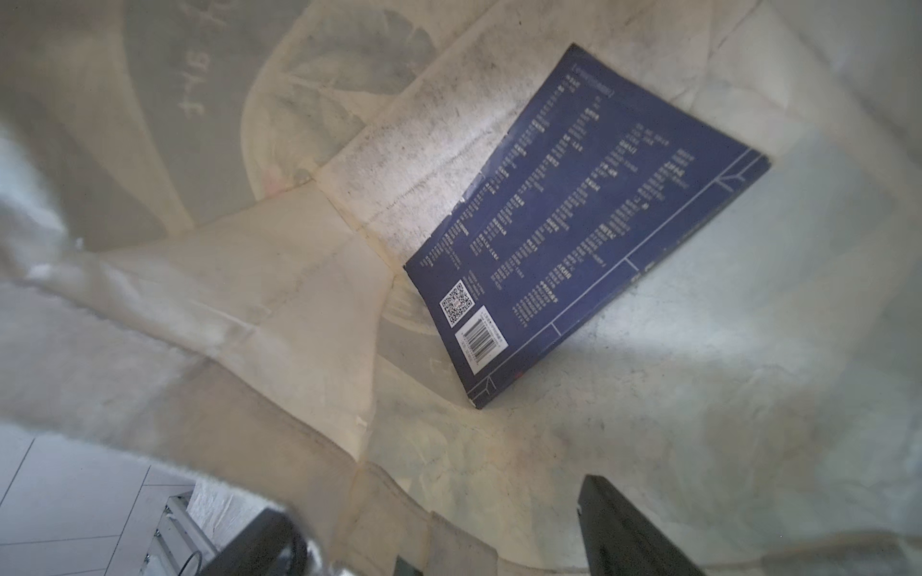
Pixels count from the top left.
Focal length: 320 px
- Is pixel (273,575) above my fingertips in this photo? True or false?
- False.
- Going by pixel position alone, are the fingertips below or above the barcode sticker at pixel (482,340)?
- Below.
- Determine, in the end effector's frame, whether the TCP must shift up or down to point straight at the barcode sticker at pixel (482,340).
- Down.
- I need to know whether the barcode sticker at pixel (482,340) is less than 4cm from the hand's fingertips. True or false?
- False.
